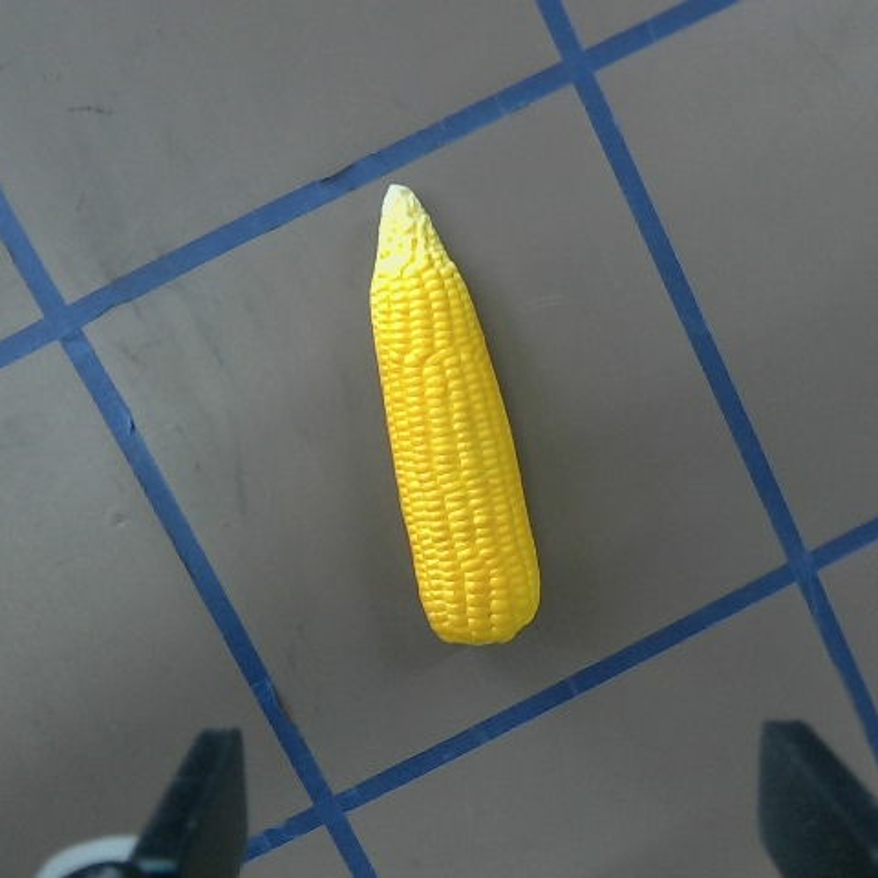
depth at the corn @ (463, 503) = 31.9 centimeters
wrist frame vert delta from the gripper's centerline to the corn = 1.7 centimeters up
